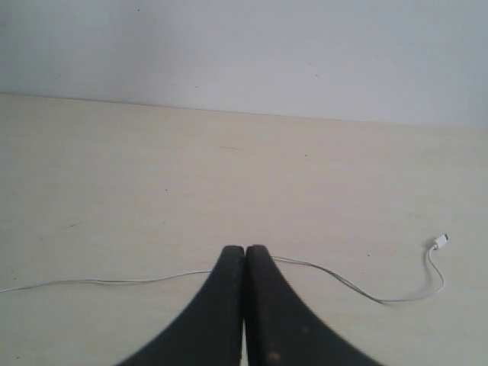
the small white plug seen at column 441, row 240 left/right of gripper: right
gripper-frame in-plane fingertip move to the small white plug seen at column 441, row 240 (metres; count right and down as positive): 0.23, 0.16
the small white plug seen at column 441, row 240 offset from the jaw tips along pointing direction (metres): 0.27
